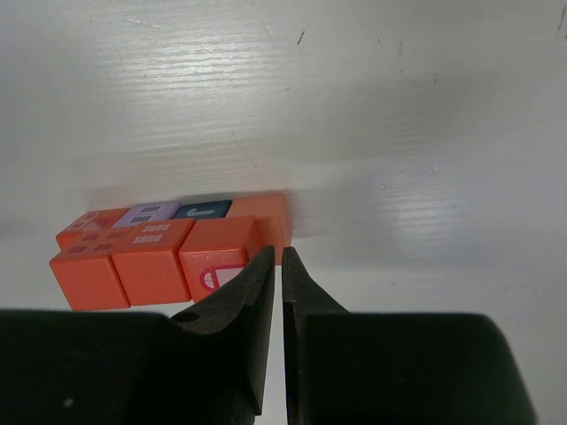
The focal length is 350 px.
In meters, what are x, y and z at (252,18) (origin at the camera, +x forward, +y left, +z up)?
(0.159, 0.018, 0.088)

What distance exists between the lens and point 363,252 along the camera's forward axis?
20.8 cm

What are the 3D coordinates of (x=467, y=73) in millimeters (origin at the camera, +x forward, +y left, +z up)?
(164, -84, 65)

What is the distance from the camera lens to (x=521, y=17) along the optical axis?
153 millimetres

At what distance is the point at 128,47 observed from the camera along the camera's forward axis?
16.6cm

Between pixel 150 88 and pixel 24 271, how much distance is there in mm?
156

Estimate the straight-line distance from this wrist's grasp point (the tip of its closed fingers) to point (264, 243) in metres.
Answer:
0.02

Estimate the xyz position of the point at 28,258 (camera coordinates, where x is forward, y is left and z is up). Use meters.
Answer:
(0.223, 0.170, -0.031)

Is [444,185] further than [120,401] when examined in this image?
Yes

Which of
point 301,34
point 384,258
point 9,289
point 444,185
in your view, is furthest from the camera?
point 9,289

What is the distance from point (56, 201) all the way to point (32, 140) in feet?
0.12

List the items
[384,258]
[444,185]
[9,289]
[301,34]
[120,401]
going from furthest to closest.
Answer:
[9,289]
[384,258]
[444,185]
[301,34]
[120,401]

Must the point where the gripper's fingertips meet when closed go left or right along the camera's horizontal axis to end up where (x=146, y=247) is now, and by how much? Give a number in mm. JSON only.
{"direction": "left", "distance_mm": 56}

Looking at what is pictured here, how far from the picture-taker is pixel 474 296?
8.57 inches

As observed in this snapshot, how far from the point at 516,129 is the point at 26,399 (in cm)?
20.6

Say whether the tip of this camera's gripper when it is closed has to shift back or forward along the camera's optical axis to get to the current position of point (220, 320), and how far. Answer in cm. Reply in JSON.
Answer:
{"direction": "back", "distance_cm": 7.7}

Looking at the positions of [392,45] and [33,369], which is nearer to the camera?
[33,369]

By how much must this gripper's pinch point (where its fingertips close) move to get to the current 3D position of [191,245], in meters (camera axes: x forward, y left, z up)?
(-0.002, 0.036, 0.004)

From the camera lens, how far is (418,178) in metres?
0.19

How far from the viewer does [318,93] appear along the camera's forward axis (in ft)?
0.56

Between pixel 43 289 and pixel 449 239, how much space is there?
265 mm

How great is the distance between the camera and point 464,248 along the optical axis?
0.20 metres

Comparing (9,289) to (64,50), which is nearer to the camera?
(64,50)

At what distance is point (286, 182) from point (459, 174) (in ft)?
0.30

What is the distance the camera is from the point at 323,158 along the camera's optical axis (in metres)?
0.18

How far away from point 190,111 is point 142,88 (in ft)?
0.09

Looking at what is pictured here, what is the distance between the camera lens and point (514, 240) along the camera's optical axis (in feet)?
0.66
